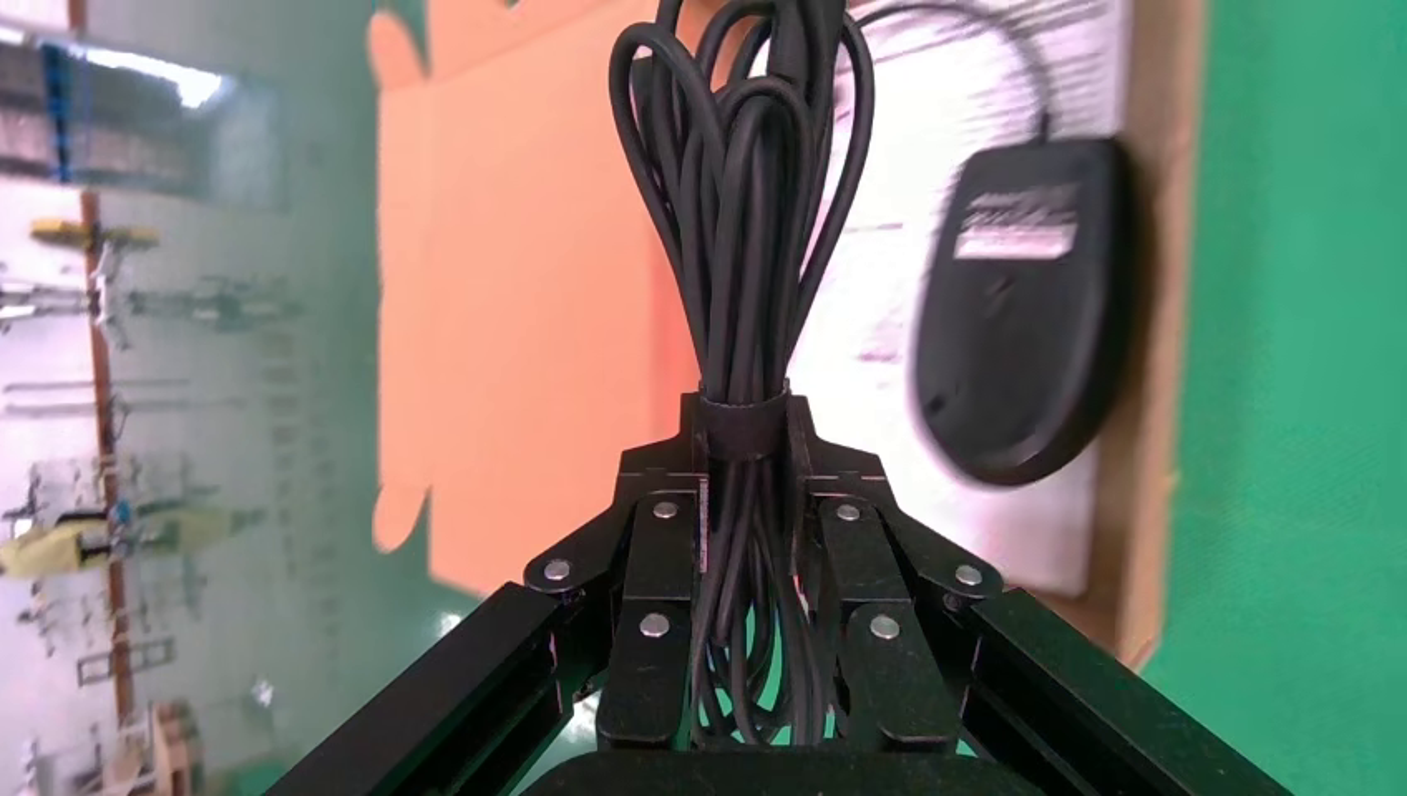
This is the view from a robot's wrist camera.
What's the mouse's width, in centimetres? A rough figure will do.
6 centimeters
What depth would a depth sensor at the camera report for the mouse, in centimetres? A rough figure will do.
21 centimeters
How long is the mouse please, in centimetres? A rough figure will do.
10 centimeters
